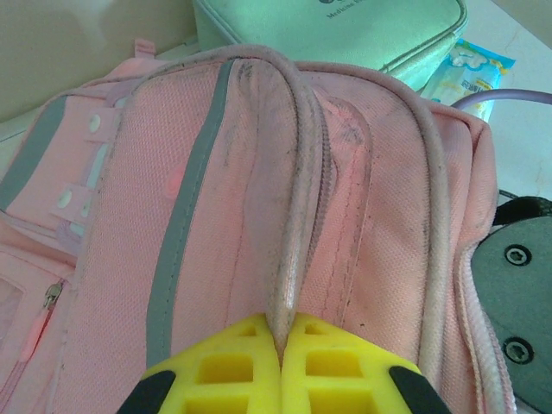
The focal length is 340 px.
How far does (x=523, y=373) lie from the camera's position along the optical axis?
89 millimetres

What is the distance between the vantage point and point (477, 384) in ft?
0.288

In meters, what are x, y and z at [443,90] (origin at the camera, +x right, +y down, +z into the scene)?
(0.213, -0.149, 0.428)

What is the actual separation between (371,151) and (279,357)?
6.7 cm

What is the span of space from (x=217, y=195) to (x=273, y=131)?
3.1 cm

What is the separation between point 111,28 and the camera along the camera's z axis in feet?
1.225

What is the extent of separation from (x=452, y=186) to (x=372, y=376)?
0.065m

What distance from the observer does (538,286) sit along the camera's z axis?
0.307ft

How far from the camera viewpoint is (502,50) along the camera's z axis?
0.486 meters

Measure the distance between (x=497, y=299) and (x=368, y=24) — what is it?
1.084 feet

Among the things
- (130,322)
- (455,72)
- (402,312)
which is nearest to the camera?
(402,312)

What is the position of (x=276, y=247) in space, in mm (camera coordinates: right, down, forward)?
(0, 11, 89)

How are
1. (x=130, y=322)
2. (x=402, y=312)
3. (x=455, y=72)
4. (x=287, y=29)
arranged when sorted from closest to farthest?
(x=402, y=312)
(x=130, y=322)
(x=287, y=29)
(x=455, y=72)

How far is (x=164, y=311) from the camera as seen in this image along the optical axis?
0.117m

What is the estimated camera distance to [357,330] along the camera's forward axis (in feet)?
0.311

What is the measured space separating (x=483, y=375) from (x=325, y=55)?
0.304 metres

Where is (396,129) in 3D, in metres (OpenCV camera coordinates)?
(0.038, -0.024, 0.106)

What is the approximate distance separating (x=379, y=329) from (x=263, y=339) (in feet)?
0.115

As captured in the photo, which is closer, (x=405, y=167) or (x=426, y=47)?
(x=405, y=167)

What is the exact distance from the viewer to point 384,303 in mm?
93

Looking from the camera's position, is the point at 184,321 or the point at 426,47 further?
the point at 426,47

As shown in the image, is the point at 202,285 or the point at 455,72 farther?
the point at 455,72

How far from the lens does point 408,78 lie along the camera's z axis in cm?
36.4
